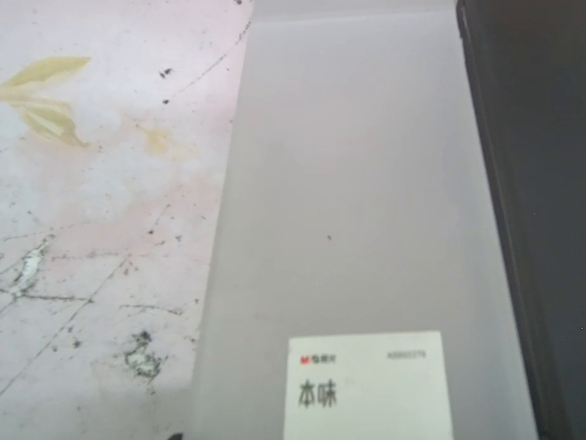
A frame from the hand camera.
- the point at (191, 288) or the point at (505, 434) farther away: The point at (191, 288).
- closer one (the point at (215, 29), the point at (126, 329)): The point at (126, 329).
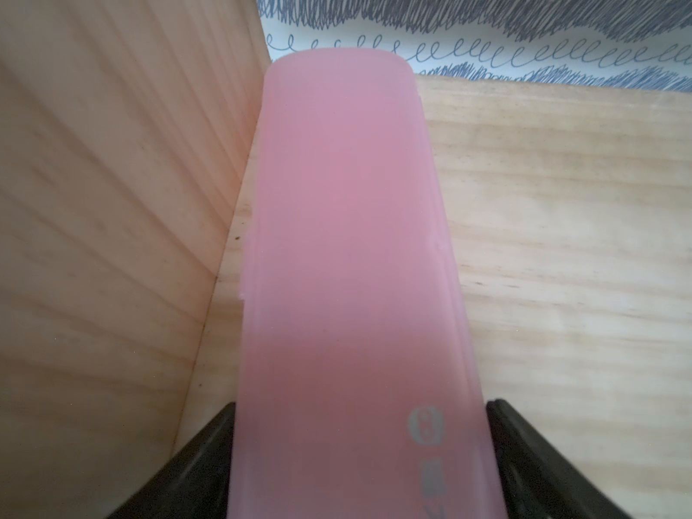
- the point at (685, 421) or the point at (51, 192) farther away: The point at (685, 421).
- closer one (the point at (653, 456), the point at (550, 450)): The point at (550, 450).
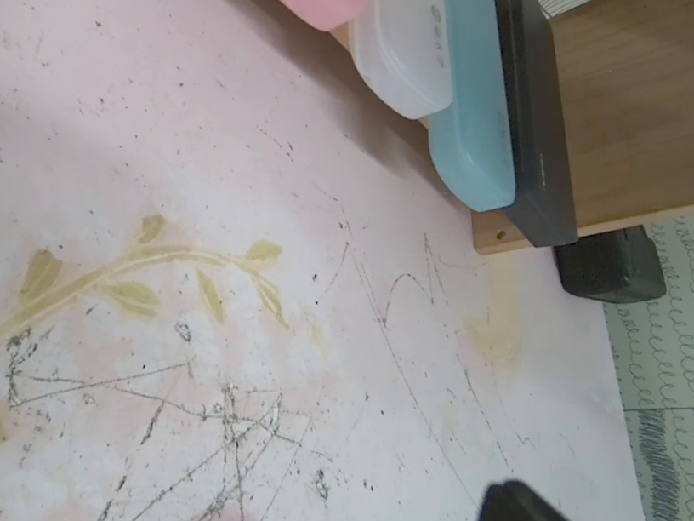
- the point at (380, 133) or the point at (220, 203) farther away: The point at (380, 133).
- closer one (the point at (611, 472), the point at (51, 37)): The point at (51, 37).
